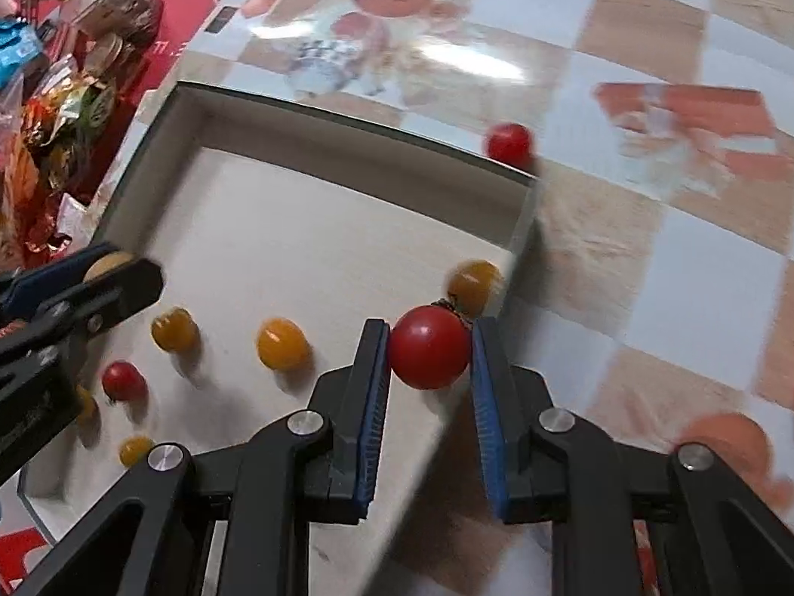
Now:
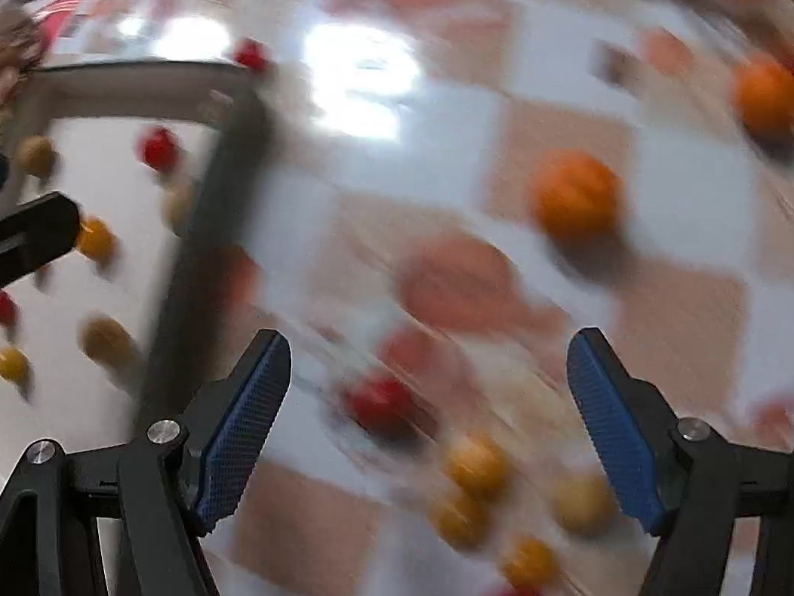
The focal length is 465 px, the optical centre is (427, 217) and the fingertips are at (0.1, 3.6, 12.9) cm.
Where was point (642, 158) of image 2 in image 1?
out of view
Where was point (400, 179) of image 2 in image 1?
[686, 346]
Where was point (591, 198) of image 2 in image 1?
out of view
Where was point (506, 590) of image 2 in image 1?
out of view
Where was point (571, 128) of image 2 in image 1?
out of view
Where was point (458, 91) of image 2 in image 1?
[742, 240]
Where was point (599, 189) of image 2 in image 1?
out of view
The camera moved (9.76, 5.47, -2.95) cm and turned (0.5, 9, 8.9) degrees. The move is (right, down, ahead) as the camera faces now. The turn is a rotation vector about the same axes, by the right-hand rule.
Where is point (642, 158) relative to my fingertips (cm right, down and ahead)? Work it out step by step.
In image 1: out of view, so can't triangulate
Depth ~ 19.6 cm
Right of the camera ~ 9.9 cm
Down from the camera ~ -2.7 cm
From the fingertips = (right, down, depth) - fingertips = (9.9, -2.7, 19.6) - (0.1, 3.6, 12.9) = (9.8, -6.3, 6.7) cm
Would the fingertips close on that exact spot? no
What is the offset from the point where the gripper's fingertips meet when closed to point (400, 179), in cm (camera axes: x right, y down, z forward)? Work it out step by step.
In image 1: (686, 346)
Lens distortion: too large to triangulate
Depth ~ 20.7 cm
Right of the camera = (x - centre x) * depth / focal length = (400 - 427) * 20.7 / 465 = -1.2 cm
Down from the camera = (y - centre y) * depth / focal length = (179 - 217) * 20.7 / 465 = -1.7 cm
From the fingertips = (right, down, depth) - fingertips = (-1.2, -1.7, 20.7) - (0.1, 3.6, 12.9) = (-1.3, -5.3, 7.8) cm
Would the fingertips close on that exact spot? no
